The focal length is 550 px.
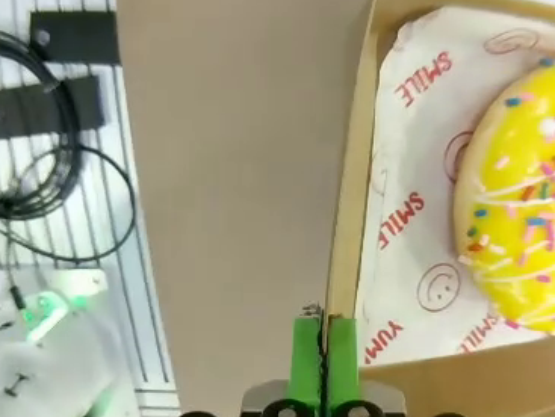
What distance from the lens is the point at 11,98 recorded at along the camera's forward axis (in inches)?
22.56

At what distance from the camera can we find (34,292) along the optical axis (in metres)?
0.644

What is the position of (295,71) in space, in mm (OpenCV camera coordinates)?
(14, -106, 415)

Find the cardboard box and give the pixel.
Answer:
(356, 227)

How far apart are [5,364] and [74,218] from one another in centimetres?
19.4

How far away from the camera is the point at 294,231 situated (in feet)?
1.502

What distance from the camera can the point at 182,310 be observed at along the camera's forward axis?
0.492 metres

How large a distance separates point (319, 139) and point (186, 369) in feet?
0.845

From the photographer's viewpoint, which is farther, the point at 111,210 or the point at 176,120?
the point at 111,210

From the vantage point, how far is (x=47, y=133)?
1.925ft

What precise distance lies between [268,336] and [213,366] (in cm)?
6.5

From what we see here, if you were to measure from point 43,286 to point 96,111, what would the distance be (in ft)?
0.782

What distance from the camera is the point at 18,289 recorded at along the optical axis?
0.639 metres

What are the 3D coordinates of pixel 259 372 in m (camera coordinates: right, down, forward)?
(-0.018, 0.156, 0.507)

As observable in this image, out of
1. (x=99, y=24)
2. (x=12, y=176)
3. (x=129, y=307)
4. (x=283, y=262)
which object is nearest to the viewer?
(x=283, y=262)

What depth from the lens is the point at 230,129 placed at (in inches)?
17.08

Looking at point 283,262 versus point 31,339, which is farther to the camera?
point 31,339

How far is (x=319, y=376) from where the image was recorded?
128mm
